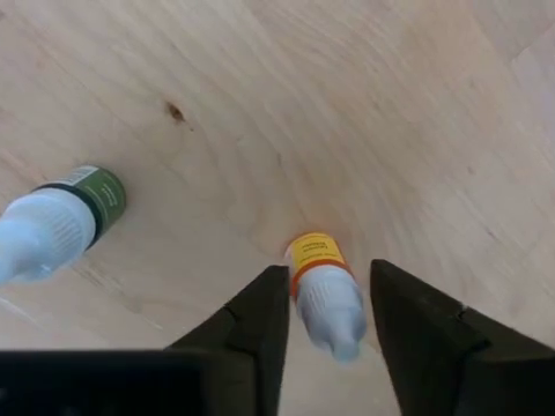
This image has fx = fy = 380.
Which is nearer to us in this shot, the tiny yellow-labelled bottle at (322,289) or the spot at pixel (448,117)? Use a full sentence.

Depth-wise, of the tiny yellow-labelled bottle at (322,289) and the spot at pixel (448,117), the nearer is the tiny yellow-labelled bottle at (322,289).

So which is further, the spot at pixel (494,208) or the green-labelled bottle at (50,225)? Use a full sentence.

Of the pair the spot at pixel (494,208) and the green-labelled bottle at (50,225), the one farther out is the spot at pixel (494,208).

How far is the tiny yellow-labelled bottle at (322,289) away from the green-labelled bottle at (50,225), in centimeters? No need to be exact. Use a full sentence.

As the crow flies, the tiny yellow-labelled bottle at (322,289) to the green-labelled bottle at (50,225) is 6 cm.

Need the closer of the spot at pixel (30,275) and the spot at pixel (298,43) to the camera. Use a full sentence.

Between the spot at pixel (298,43) and the spot at pixel (30,275), the nearer to the camera turns out to be the spot at pixel (30,275).

